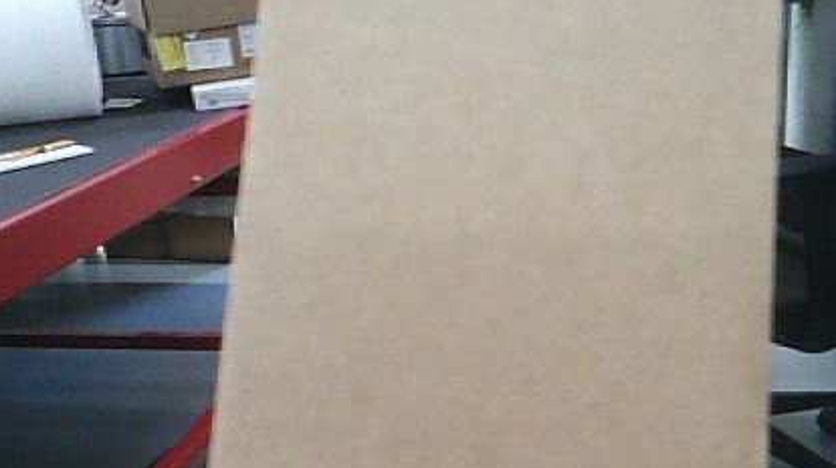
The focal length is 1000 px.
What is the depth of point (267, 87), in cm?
8.9
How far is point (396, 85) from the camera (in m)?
0.088
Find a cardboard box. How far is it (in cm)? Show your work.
Position in the image: (489, 321)
Edge pixels: (229, 310), (768, 327)
Apparent size = √((768 - 229)² + (327 - 310)²) = 539 px
Physical size ≈ 4.6 cm
Depth = focal length · physical size / apparent size = 1000 · 4.6 / 539 = 8.5 cm
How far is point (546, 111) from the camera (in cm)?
8.6
